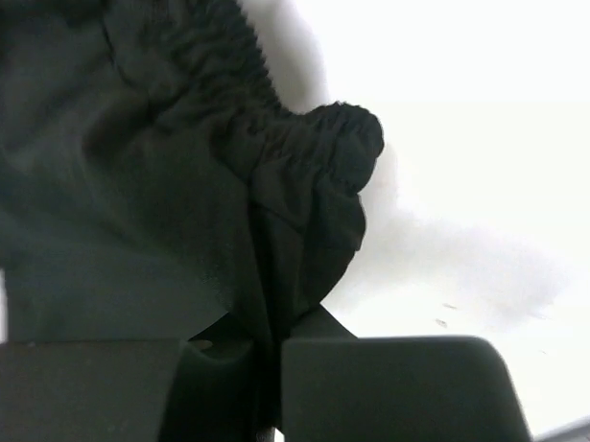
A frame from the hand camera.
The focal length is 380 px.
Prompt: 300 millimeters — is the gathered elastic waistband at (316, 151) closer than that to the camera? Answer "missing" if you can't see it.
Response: yes

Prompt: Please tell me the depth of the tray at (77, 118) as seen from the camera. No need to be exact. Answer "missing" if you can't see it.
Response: missing

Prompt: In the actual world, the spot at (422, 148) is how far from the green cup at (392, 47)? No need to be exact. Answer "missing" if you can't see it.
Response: missing

